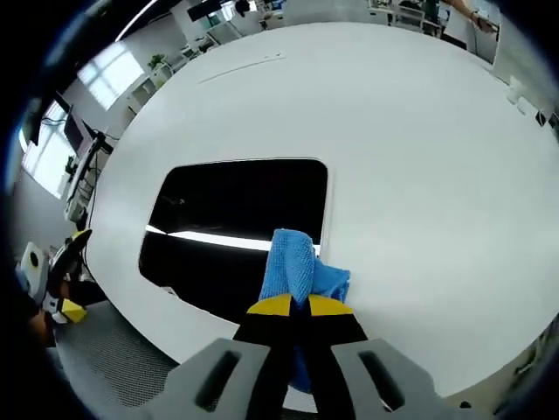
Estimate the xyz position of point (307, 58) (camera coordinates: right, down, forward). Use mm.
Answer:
(37, -304, 265)

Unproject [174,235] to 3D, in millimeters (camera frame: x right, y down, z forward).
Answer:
(-124, 24, 170)

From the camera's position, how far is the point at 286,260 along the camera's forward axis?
0.362 feet

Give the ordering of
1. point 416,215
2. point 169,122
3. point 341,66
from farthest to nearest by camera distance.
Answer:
point 169,122 → point 341,66 → point 416,215

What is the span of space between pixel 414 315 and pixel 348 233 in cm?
8.9

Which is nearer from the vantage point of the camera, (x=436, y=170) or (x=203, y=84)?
(x=436, y=170)

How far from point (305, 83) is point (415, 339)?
0.332m

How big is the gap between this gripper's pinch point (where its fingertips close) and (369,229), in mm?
68

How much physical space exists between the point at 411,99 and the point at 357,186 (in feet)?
0.586

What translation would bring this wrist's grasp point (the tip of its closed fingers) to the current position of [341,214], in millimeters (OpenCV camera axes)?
(31, -54, 16)

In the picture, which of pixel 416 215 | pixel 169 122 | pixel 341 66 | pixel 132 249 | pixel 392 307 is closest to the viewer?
pixel 392 307

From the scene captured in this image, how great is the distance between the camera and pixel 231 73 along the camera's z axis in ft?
1.006

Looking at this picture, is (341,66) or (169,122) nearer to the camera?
(341,66)

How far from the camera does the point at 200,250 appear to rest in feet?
0.510

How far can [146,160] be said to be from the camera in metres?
0.254

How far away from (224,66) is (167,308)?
0.531 m

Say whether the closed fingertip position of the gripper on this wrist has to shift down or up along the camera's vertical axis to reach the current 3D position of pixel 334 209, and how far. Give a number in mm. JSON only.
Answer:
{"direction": "up", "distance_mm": 58}

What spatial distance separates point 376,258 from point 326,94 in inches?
8.27

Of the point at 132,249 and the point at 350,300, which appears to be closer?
the point at 350,300

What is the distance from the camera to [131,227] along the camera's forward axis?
201mm

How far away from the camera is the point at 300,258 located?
0.347 ft

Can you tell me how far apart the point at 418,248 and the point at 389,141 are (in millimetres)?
111

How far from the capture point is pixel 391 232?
0.130 m

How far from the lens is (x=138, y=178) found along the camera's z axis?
9.48 inches

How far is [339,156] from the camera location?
16.5 centimetres

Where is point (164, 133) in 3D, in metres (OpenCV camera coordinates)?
(-0.241, -0.154, 0.272)

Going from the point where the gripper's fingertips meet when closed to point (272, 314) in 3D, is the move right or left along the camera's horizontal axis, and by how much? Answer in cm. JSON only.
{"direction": "left", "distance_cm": 2.0}
